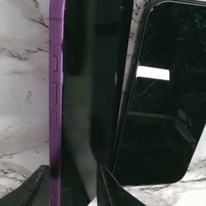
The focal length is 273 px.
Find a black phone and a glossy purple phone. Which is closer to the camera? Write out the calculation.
Black phone: at (178, 92), depth ≈ 19.5 cm
Glossy purple phone: at (84, 70), depth ≈ 15.0 cm
Comparison: 15.0 < 19.5
Answer: glossy purple phone
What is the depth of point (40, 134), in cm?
19.6
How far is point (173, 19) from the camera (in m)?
0.165
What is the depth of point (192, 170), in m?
0.254
